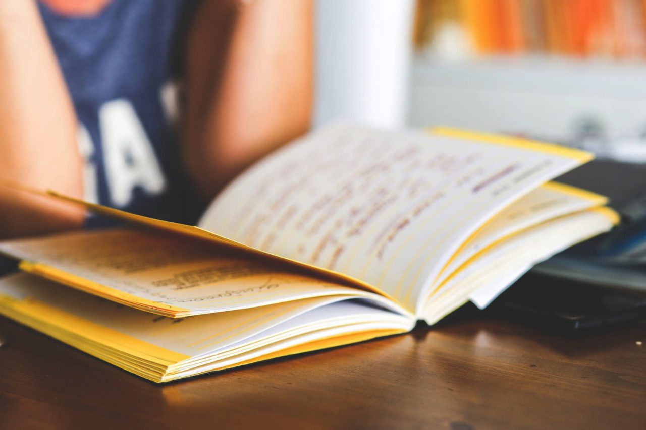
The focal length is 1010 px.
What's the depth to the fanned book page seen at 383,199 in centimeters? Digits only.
43.4
